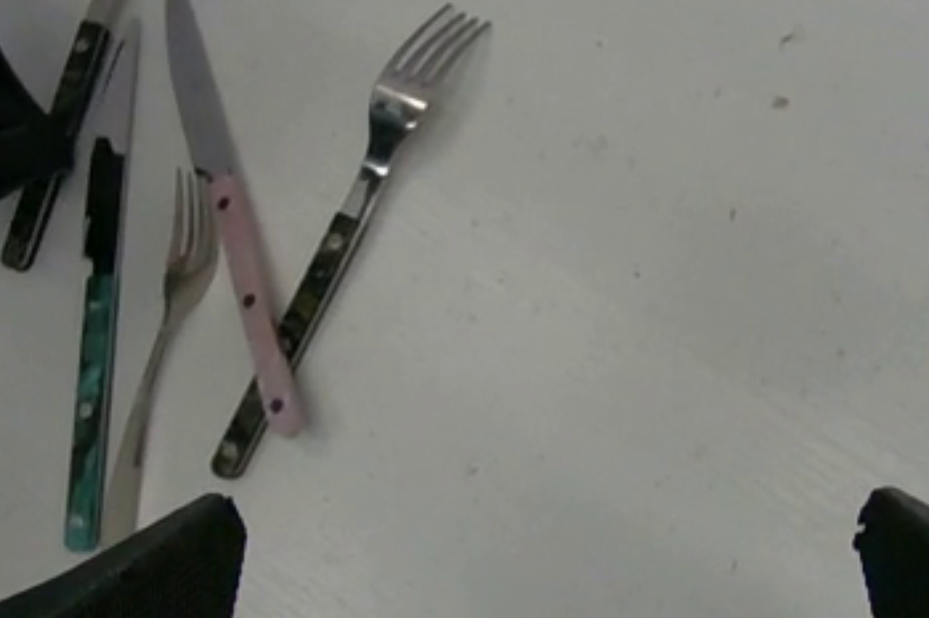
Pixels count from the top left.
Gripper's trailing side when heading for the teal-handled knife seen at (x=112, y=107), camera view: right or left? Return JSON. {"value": "right"}
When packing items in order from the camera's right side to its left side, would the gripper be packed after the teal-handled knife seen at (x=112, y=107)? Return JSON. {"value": "no"}
